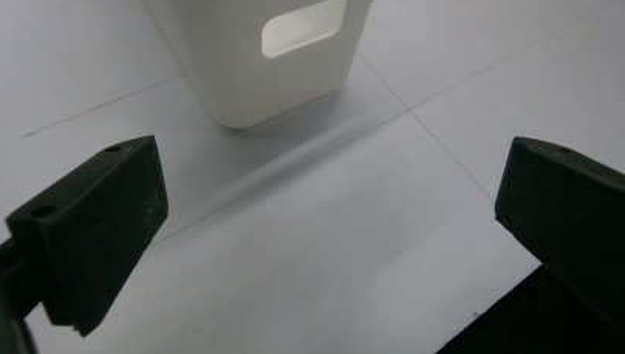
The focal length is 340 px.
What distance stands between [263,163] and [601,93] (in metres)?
0.23

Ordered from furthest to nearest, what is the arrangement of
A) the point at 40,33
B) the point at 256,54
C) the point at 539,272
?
the point at 40,33 → the point at 539,272 → the point at 256,54

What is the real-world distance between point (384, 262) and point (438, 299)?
29mm

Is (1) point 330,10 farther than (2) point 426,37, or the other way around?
(2) point 426,37

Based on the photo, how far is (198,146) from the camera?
0.18 metres

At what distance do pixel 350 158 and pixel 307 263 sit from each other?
6.4 cm

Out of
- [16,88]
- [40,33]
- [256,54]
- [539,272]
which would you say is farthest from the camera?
[40,33]

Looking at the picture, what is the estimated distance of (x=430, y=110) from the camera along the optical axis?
0.21m

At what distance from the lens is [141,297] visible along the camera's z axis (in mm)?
146

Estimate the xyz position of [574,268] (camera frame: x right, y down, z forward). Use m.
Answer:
(0.053, 0.018, 0.067)

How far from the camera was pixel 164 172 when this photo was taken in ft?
0.57

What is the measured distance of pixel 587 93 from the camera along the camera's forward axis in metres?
0.23

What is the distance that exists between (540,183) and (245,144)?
0.14 meters

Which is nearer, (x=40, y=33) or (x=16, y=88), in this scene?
(x=16, y=88)

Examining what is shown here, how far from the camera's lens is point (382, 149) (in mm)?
193

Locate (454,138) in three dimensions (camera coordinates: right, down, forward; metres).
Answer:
(0.084, -0.023, 0.200)

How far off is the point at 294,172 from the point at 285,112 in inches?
1.63

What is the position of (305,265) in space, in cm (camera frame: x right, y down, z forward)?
(-0.3, 4.1, 15.8)

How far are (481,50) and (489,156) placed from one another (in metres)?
0.09

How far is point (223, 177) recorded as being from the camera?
176 mm

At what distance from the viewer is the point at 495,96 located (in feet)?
0.72

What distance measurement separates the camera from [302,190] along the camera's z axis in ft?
0.58
